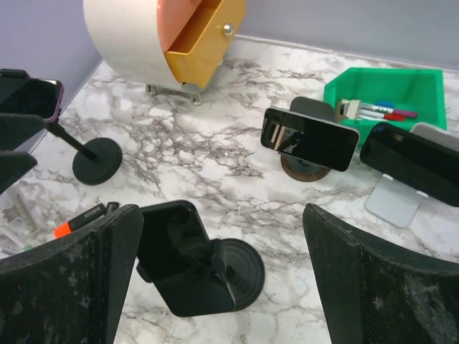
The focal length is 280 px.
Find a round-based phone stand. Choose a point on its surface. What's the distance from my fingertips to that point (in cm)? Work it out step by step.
Where the fingertips would meet: pixel (220, 210), depth ≈ 14.9 cm
Round-based phone stand: pixel (244, 272), depth ≈ 44.2 cm
Ahead = object depth - fingertip depth = 44.2 - 14.9 = 29.3 cm
Right of the fingertips ≈ 2.7 cm
Down from the fingertips ≈ 13.6 cm
Distance = sqrt(ahead^2 + right^2 + down^2) = sqrt(29.3^2 + 2.7^2 + 13.6^2) = 32.4 cm
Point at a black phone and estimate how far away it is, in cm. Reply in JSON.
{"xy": [419, 163], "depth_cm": 38.2}
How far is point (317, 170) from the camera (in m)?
0.495
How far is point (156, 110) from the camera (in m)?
0.644
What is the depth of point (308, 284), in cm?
42.7
